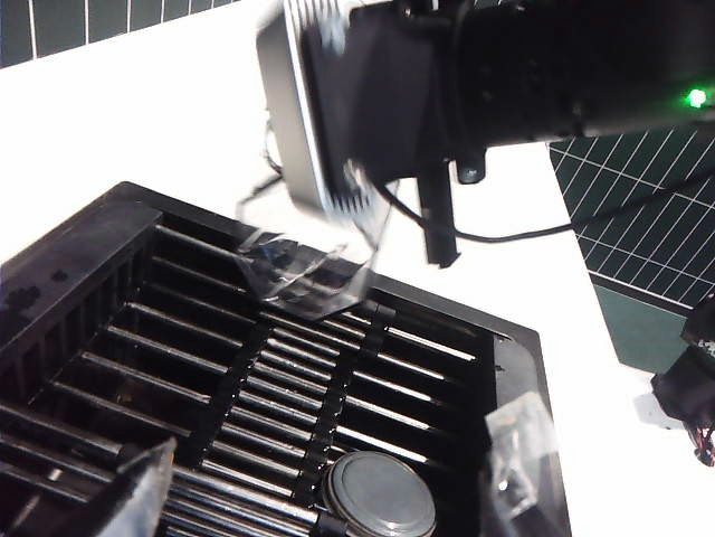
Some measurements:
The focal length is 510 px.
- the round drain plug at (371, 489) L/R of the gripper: Right.
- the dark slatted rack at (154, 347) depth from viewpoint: 0.40 metres.
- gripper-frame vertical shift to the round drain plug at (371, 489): 0.22 metres down.
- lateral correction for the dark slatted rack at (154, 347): Left.
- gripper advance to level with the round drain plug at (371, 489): 0.17 metres.
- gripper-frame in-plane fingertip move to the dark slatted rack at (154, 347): 0.16 metres left, 0.17 metres down.
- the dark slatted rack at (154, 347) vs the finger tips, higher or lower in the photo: Higher.
